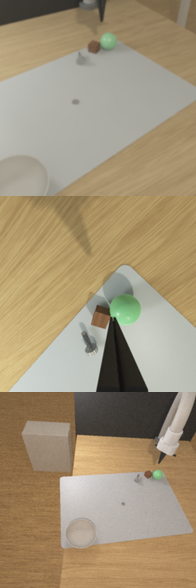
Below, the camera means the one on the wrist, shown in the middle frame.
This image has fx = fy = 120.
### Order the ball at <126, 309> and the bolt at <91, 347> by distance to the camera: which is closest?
the ball

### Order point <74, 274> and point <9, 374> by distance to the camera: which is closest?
point <74, 274>

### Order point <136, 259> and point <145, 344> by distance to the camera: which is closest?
point <136, 259>

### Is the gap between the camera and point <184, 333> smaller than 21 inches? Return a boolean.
true

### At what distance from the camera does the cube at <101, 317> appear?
8.8 inches

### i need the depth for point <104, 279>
9.1 inches

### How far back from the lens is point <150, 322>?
10.0 inches

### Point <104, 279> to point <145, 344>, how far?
7.3 inches

